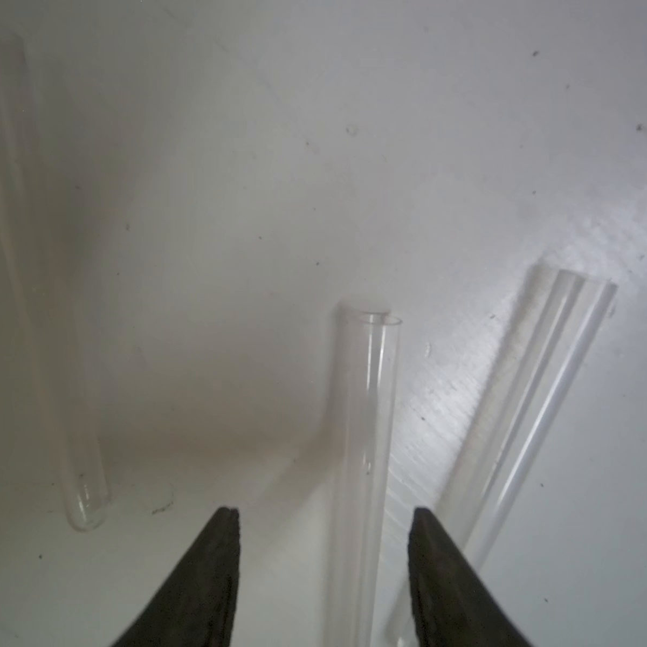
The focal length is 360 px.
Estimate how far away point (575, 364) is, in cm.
11.6
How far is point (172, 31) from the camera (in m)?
0.104
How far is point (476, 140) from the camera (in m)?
0.104
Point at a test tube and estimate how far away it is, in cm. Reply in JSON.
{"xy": [366, 344], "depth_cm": 11.9}
